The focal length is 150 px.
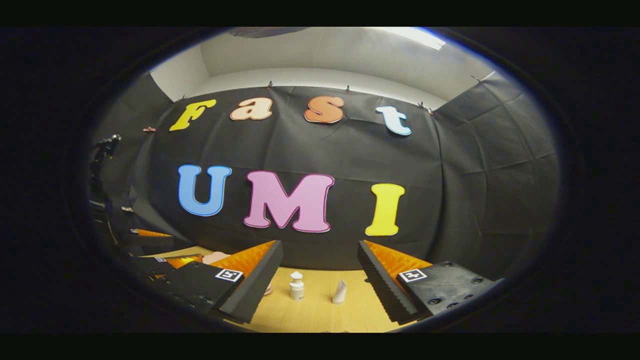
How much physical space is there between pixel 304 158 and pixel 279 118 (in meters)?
0.271

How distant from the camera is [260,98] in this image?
2.018 ft

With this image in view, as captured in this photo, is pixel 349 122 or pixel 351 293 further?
pixel 349 122

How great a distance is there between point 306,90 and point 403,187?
765mm

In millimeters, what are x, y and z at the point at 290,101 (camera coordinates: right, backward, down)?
(-158, -637, -538)

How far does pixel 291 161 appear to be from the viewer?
600 mm

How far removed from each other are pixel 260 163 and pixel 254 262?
1.894ft

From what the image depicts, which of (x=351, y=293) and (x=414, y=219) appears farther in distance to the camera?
(x=414, y=219)

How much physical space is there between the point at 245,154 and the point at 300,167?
265 millimetres

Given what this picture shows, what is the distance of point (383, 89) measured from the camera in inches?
28.31

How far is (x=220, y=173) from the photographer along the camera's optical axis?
0.573 metres

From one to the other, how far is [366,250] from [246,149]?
0.665m

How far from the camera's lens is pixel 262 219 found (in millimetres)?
589

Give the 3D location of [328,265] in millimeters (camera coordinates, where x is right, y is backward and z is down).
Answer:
(38, -647, 403)

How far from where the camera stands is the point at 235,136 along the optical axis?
59.8 cm

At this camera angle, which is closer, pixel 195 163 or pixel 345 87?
pixel 195 163

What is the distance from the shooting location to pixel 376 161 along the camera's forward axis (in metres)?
0.623

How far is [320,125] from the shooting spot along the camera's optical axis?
61.2cm

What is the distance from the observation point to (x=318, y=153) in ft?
1.996

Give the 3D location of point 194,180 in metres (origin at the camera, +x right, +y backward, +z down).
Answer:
(-0.663, -0.572, -0.068)

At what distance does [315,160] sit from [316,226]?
0.305m
